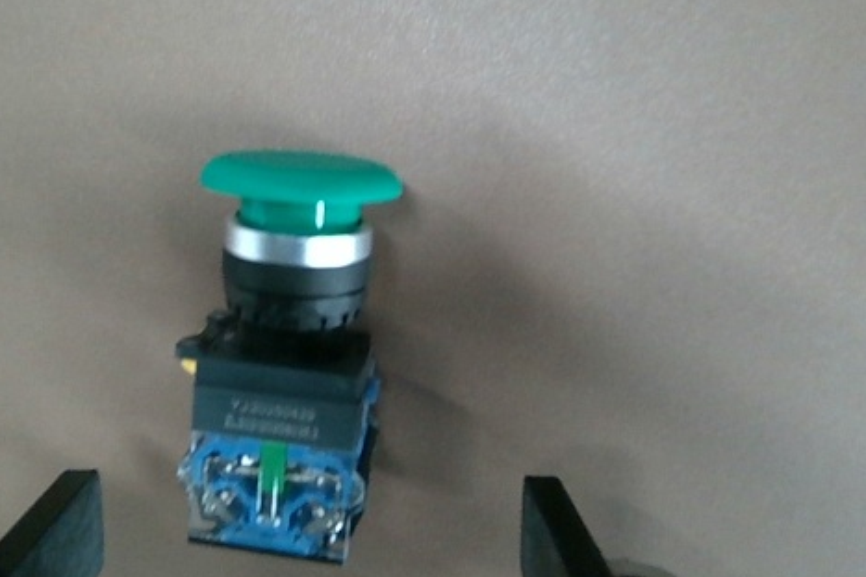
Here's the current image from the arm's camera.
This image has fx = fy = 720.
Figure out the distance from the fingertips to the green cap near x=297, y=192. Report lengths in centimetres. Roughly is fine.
8
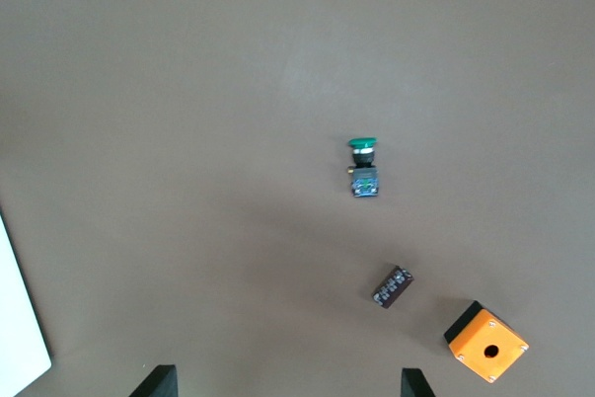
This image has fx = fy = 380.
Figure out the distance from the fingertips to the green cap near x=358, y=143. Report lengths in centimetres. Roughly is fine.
40
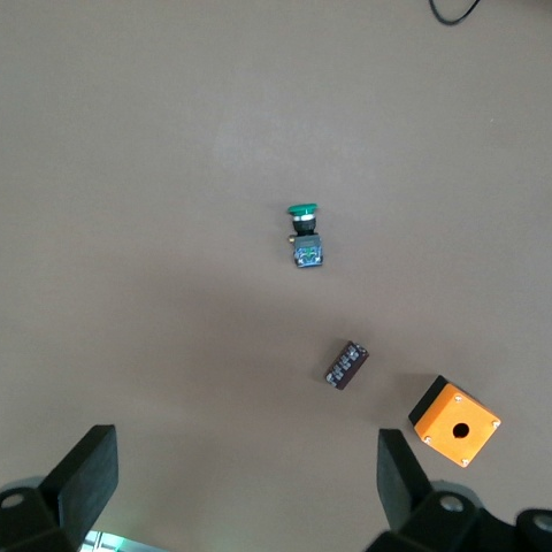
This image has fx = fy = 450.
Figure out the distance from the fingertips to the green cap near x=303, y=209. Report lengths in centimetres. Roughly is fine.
42
